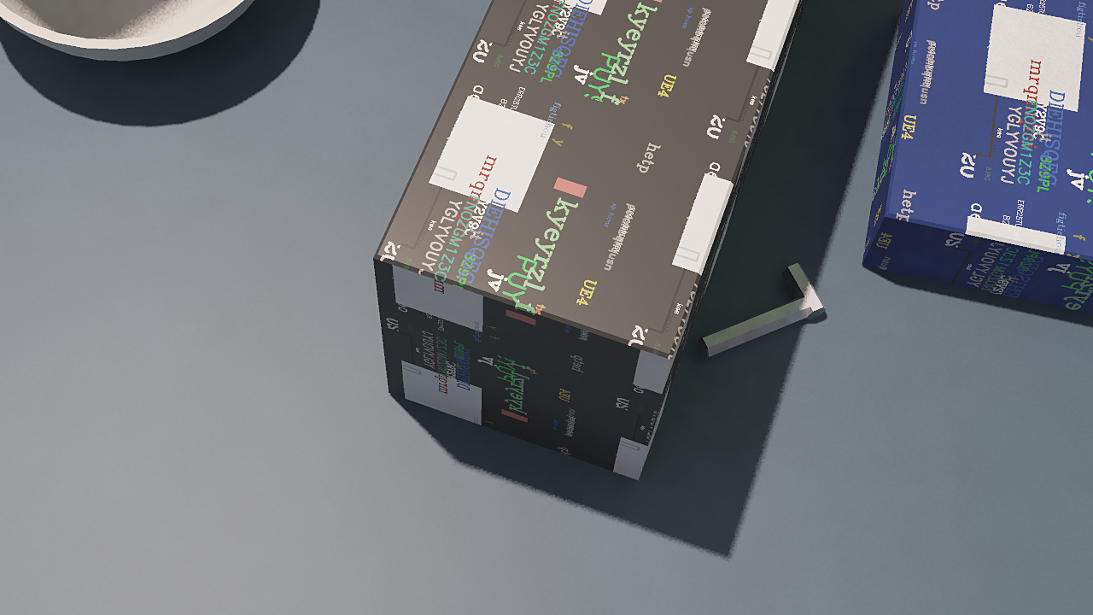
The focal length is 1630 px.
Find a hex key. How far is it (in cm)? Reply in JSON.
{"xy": [770, 317], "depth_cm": 43.6}
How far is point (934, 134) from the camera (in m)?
0.435
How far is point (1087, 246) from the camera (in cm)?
42.2
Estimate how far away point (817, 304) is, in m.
0.438
